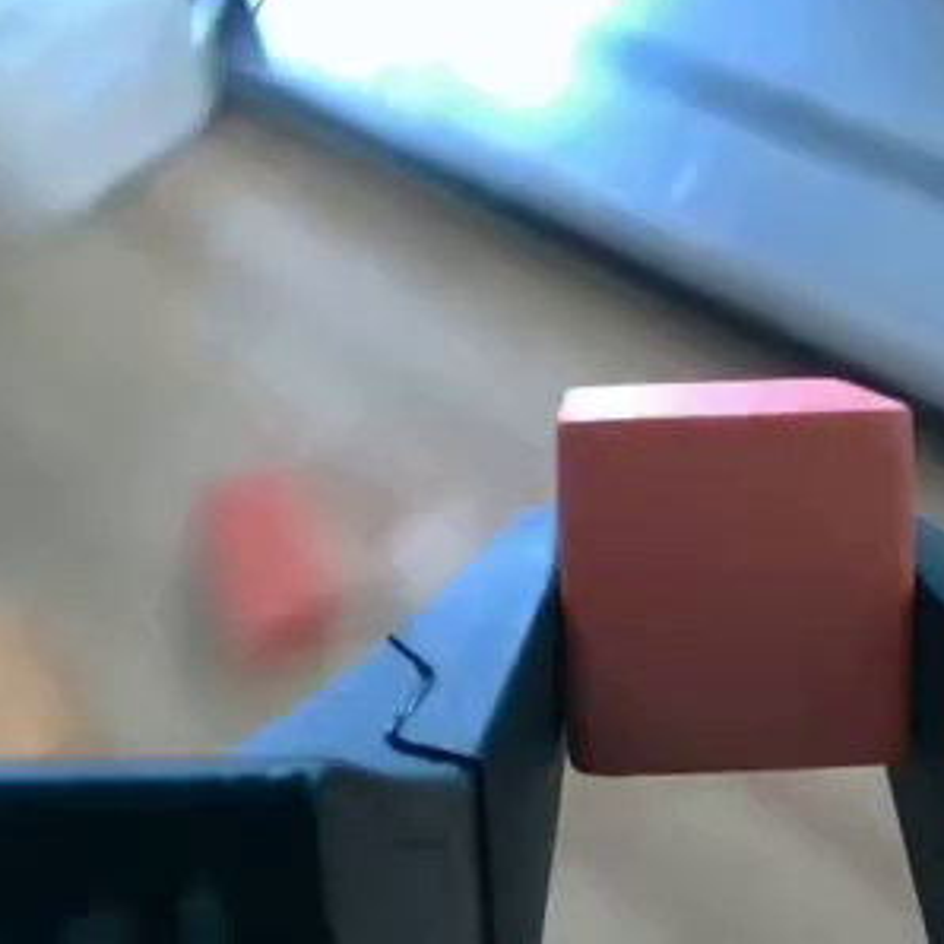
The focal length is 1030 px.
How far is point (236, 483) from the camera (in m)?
0.364
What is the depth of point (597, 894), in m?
0.271
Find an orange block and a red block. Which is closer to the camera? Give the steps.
Orange block: at (733, 479), depth ≈ 8.4 cm
Red block: at (274, 590), depth ≈ 31.6 cm
Compare the depths: 8.4 < 31.6
Closer: orange block
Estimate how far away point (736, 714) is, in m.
0.086
